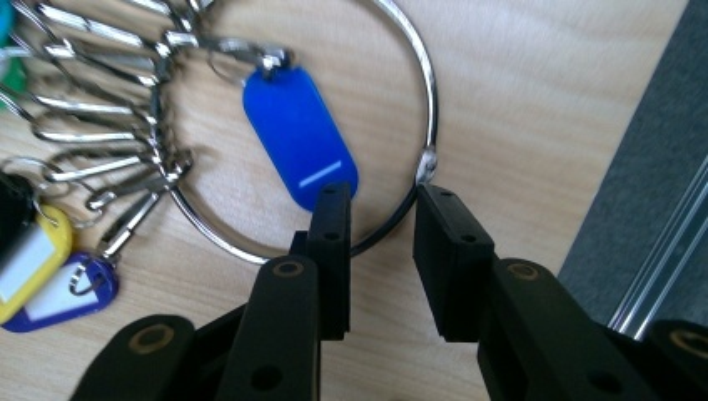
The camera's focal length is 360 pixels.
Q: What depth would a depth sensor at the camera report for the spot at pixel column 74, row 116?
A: approximately 0.108 meters
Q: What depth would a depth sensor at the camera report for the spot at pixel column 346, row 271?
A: approximately 0.076 meters
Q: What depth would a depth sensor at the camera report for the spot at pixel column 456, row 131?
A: approximately 0.111 meters
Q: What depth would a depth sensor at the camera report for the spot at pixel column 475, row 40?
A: approximately 0.105 meters
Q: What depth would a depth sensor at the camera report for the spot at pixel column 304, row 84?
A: approximately 0.104 meters
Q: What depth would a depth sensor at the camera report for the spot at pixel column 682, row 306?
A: approximately 0.803 meters
